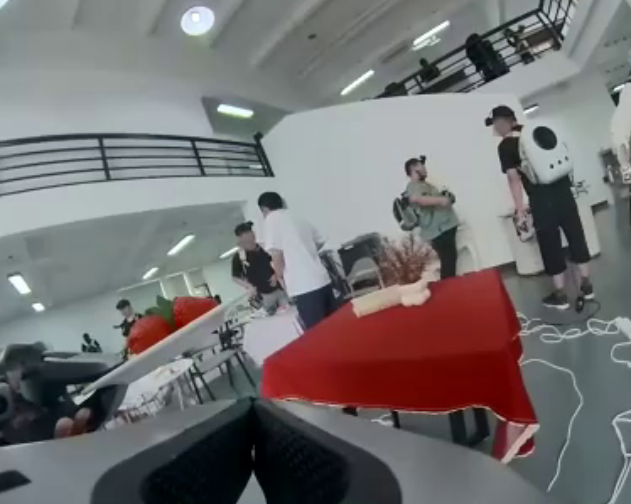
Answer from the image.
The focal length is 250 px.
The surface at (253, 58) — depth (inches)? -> Close to 191.1 in.
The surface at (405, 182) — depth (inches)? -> Close to 139.6 in.
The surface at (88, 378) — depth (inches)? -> Close to 5.5 in.
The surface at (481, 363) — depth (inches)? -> Close to 17.3 in.
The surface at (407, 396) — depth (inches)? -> Close to 20.4 in.
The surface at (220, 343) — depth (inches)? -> Close to 95.6 in.
